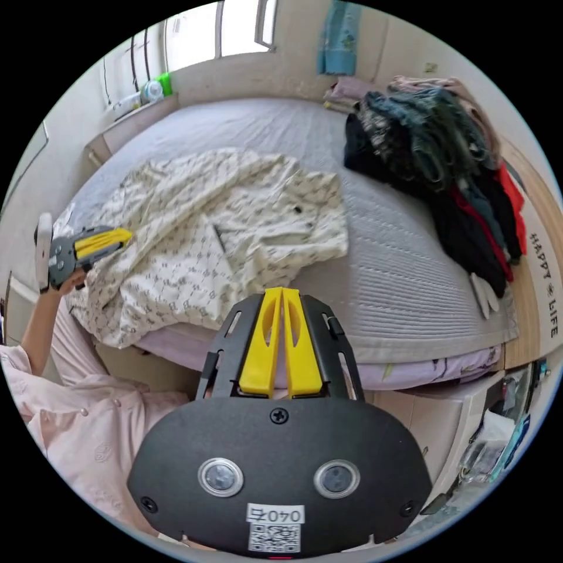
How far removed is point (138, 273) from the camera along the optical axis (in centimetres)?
21.1

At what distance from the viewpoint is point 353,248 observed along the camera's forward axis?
0.916ft

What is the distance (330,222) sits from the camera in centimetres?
27.6

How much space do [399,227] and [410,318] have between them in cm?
21.6

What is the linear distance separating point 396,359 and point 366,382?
6.4 cm

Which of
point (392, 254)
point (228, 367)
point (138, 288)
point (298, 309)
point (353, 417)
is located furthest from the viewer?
point (392, 254)

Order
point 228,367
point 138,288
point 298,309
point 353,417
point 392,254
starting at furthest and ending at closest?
point 392,254 → point 138,288 → point 298,309 → point 228,367 → point 353,417

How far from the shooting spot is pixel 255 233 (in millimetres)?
236

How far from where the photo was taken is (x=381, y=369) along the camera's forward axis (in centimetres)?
21.6

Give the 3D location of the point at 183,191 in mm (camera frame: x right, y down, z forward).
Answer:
(-196, -194, 261)

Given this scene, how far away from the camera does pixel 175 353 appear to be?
0.220 metres

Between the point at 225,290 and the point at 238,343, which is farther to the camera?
the point at 225,290

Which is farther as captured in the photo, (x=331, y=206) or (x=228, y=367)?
(x=331, y=206)

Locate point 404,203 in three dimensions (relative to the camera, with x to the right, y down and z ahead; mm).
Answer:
(345, -240, 355)

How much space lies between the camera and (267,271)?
0.211m

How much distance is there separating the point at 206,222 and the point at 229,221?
0.122 ft

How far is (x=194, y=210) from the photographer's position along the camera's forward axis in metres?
0.241

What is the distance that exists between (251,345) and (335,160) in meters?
0.564

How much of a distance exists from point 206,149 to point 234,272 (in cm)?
54.5

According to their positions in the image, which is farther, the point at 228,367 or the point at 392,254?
the point at 392,254

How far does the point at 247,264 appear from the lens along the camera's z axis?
0.211 meters

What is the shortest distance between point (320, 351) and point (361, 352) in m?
0.189

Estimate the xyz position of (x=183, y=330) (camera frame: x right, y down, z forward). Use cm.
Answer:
(-15.1, 6.3, 22.1)
